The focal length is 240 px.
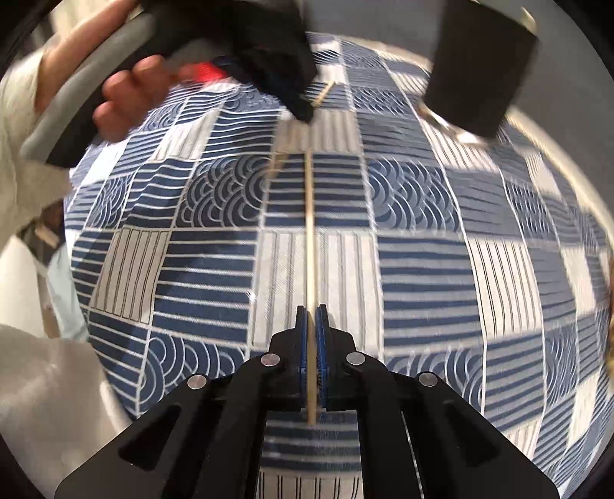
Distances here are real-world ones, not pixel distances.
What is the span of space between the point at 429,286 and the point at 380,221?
5.0cm

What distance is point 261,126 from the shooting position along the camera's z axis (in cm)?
19.0

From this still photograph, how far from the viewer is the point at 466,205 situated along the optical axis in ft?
0.469

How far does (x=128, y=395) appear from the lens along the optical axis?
101mm

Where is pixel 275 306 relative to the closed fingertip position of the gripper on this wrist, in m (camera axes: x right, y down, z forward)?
(-0.017, -0.009, -0.006)

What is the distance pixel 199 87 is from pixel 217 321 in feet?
1.076

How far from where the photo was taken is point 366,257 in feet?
0.432

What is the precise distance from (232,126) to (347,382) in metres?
0.223

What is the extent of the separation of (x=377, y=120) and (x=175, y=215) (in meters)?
0.191

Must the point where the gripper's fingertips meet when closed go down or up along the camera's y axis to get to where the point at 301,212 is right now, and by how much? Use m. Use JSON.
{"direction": "up", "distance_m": 0.063}

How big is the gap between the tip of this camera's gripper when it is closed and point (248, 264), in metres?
0.047

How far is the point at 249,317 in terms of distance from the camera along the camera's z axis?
12.2cm

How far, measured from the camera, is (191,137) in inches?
7.69

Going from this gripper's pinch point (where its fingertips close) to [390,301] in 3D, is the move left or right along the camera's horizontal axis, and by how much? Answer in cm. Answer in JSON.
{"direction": "right", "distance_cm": 4.4}

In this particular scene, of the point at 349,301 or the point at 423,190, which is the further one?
the point at 423,190

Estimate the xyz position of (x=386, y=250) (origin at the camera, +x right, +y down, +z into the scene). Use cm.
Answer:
(4.7, -0.3, 13.3)

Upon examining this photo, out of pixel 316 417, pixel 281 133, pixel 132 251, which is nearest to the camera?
pixel 316 417

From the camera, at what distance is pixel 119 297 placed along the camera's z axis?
13.0 cm

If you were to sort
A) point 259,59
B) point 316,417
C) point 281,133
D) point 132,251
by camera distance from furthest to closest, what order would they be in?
point 281,133 > point 132,251 > point 259,59 > point 316,417

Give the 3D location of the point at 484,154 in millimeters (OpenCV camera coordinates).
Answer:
(175, -99, 167)

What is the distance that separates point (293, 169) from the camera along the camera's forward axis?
16.4 cm

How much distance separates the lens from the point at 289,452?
90 mm

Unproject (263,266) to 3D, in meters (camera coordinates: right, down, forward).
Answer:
(-0.024, 0.007, 0.133)

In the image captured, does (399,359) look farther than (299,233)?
No

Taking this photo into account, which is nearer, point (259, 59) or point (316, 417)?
point (316, 417)

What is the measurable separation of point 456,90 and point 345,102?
117 millimetres
